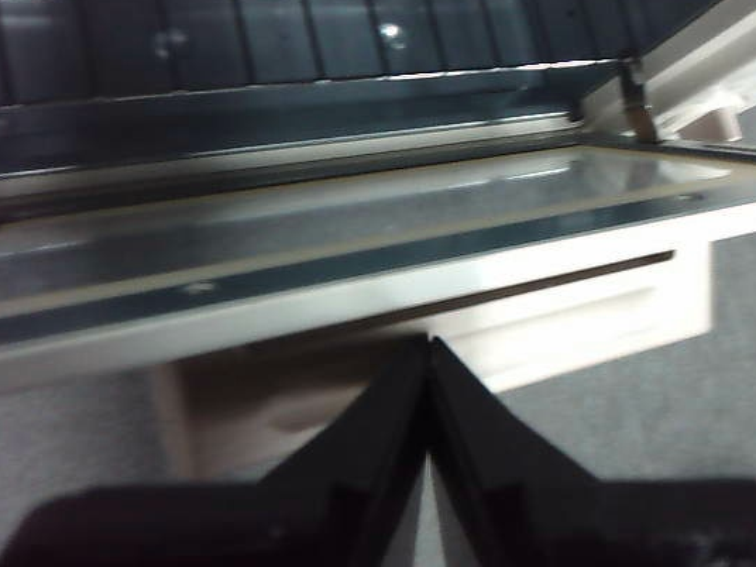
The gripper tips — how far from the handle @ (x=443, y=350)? 0.7 centimeters
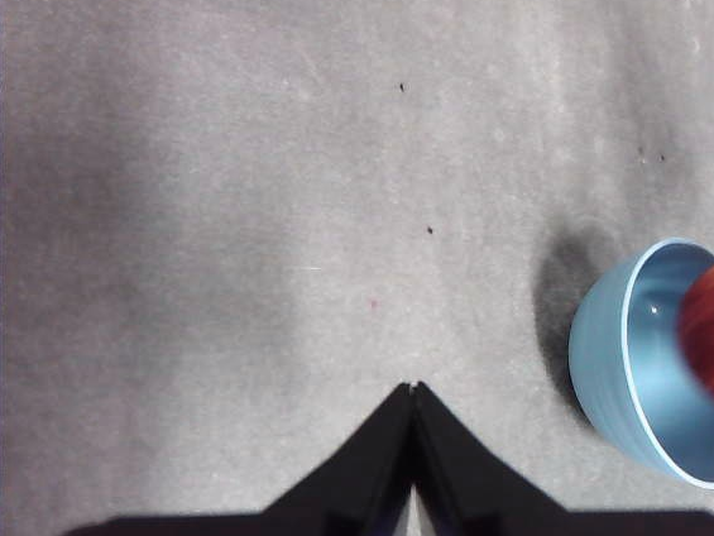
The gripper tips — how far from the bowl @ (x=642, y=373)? 25.1 centimeters
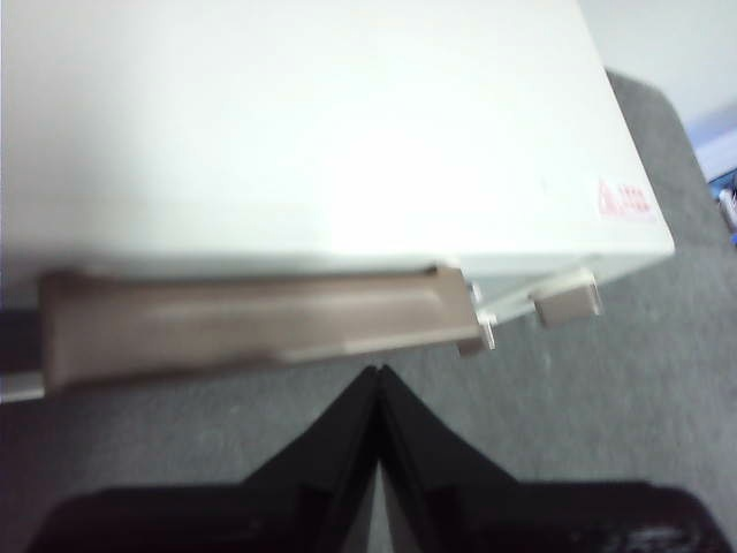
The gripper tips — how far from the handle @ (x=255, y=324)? 4.2 centimeters
